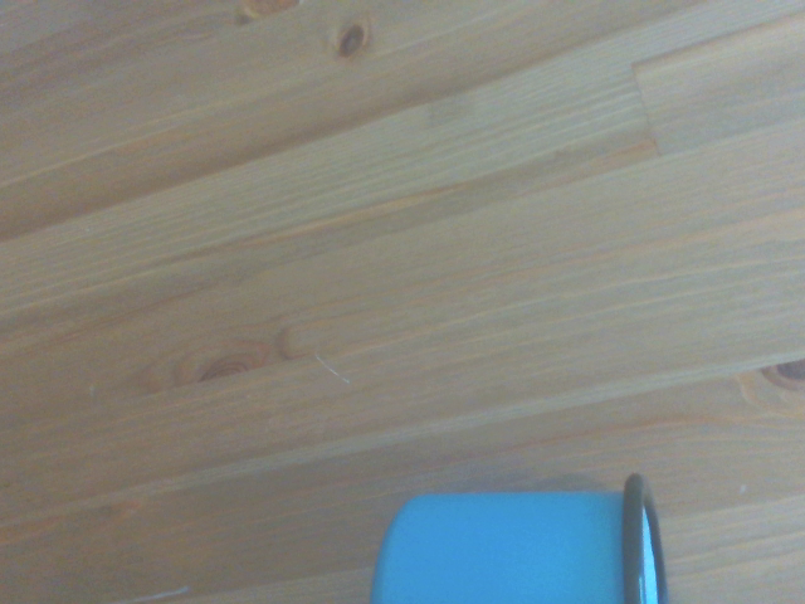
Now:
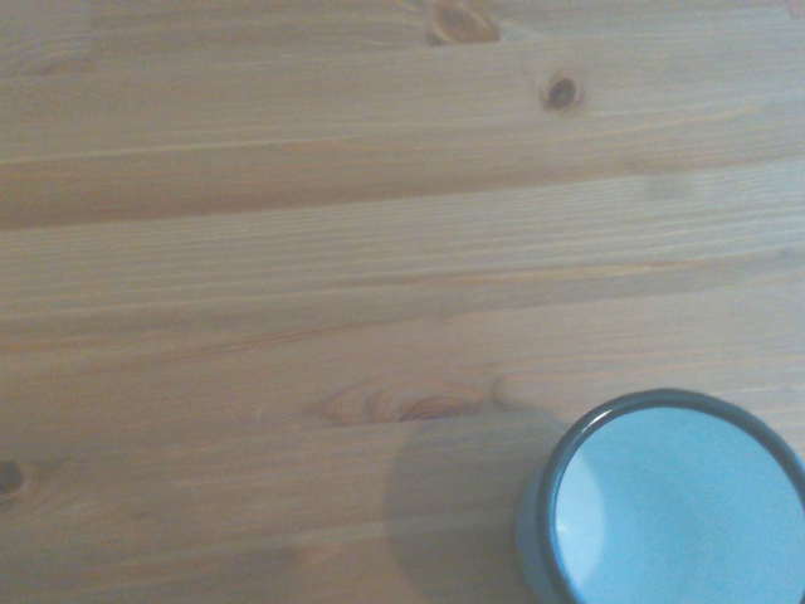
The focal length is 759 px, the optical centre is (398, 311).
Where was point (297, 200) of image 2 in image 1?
[125, 198]
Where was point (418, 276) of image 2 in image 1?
[218, 246]
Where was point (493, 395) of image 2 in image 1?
[278, 347]
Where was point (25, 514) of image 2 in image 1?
out of view
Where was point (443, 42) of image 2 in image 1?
[250, 19]
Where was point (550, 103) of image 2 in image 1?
[340, 53]
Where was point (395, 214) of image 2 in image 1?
[202, 193]
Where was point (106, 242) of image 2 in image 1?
out of view
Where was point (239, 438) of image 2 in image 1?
[76, 412]
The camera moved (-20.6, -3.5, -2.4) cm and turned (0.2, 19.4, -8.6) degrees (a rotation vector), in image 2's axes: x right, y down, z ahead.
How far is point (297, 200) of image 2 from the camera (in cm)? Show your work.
Same point in image 1: (125, 198)
Lens distortion: small
Corrected for the turn = (125, 198) rotated by (-0.2, -19.4, 8.6) degrees = (-193, 108)
Shift in x = -193 - 297 = -490 px
Pixels from centre = -193 - 398 = -591 px
Depth = (focal length * move right - pixels from centre * move ahead) / shift = (759 * (-20.6) - (-591) * (-2.4)) / (-490) = (-15635.4 - 1418.4) / (-490) = -17053.8 / (-490) = 34.8 cm
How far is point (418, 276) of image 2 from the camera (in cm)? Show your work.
Same point in image 1: (218, 246)
Lens distortion: small
Corrected for the turn = (218, 246) rotated by (-0.2, -19.4, 8.6) degrees = (-74, 187)
Shift in x = -74 - 418 = -492 px
Pixels from centre = -74 - 398 = -472 px
Depth = (focal length * move right - pixels from centre * move ahead) / shift = (759 * (-20.6) - (-472) * (-2.4)) / (-492) = (-15635.4 - 1132.8) / (-492) = -16768.2 / (-492) = 34.1 cm
